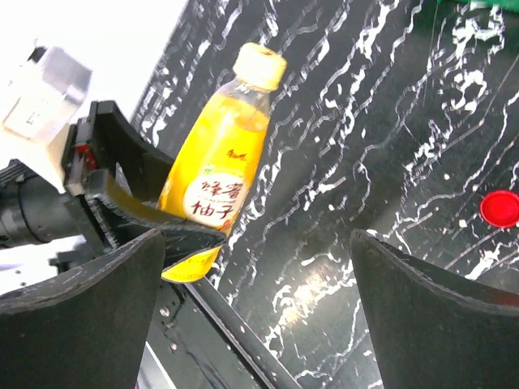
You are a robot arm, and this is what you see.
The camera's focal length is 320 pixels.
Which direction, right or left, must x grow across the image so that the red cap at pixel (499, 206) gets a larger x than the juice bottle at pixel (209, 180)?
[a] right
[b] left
[a]

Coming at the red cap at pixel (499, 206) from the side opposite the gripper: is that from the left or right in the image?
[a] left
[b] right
[b]

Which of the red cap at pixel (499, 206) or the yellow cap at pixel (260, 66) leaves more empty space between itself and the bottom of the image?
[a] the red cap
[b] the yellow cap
[b]

